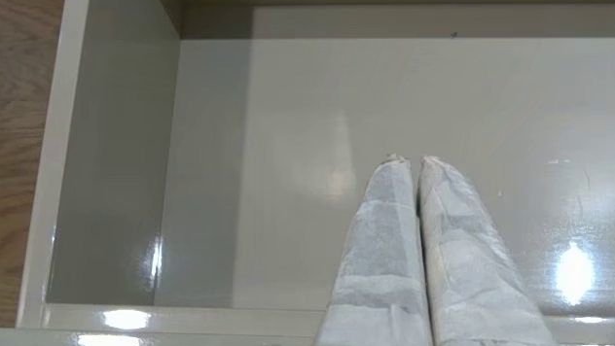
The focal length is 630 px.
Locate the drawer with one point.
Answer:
[109,143]

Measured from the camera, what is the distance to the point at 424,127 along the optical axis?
1.604 feet

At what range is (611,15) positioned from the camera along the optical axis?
0.49m

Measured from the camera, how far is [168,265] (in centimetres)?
46.6

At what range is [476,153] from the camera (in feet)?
1.56

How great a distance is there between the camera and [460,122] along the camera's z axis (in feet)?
1.60

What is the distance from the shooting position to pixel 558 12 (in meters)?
0.50

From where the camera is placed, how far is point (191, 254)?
468mm
